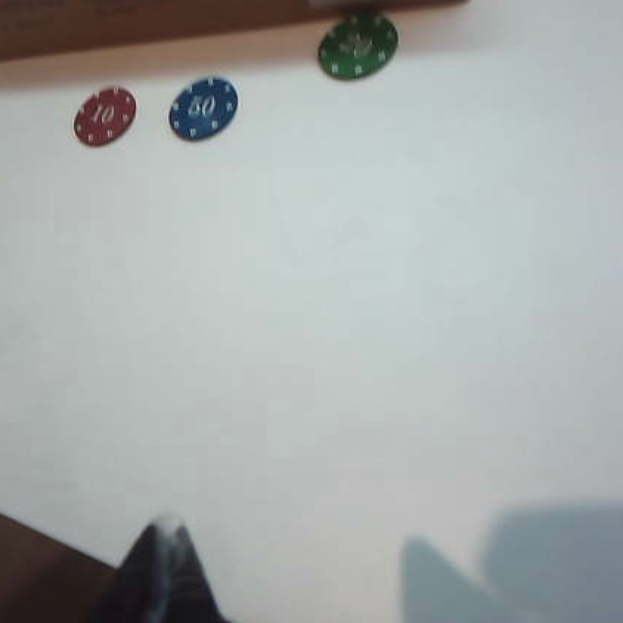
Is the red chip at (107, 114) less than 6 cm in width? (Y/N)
Y
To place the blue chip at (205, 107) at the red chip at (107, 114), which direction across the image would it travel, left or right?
left
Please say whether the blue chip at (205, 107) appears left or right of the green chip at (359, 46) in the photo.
left
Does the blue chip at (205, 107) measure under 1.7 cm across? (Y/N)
N
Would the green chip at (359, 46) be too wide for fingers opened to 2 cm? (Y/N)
Y
